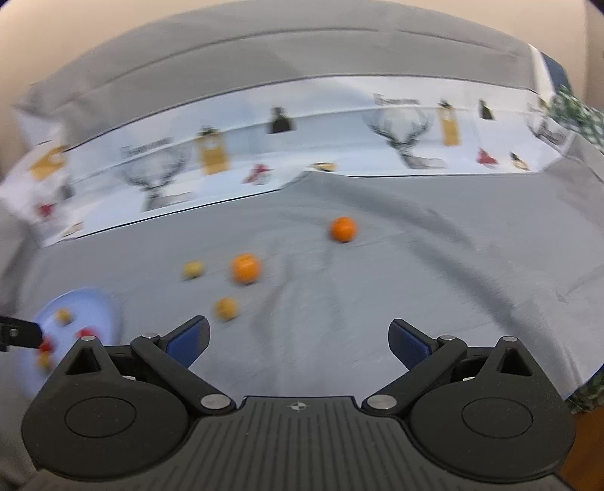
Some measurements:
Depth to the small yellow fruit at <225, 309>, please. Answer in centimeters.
31.8cm
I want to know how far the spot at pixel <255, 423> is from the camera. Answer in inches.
2.0in
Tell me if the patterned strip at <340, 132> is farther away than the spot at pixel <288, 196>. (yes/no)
Yes
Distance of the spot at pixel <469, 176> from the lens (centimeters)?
56.4cm
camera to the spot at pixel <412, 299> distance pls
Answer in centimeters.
32.0cm
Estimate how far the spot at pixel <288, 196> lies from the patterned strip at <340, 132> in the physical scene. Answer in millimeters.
227mm
